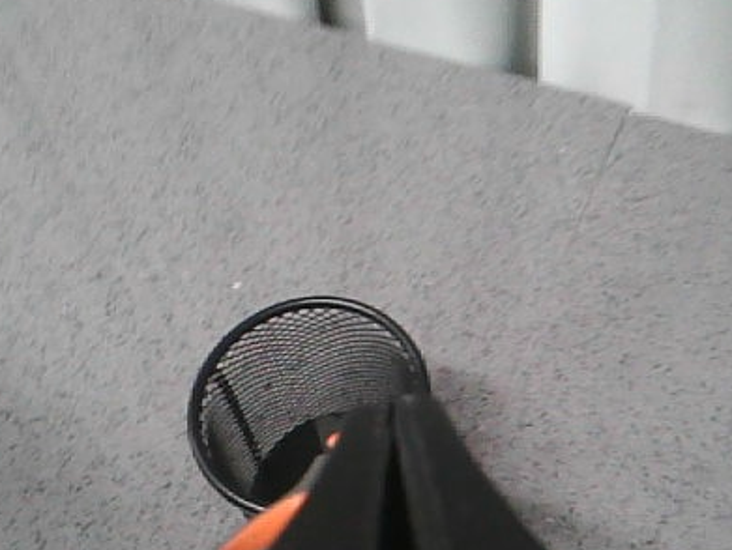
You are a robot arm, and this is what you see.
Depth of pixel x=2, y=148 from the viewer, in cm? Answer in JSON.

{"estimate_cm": 56.8}

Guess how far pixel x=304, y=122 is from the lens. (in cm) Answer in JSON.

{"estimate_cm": 55.6}

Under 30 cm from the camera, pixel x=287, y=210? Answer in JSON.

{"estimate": false}

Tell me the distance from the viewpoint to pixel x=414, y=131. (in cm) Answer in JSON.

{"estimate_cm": 54.2}

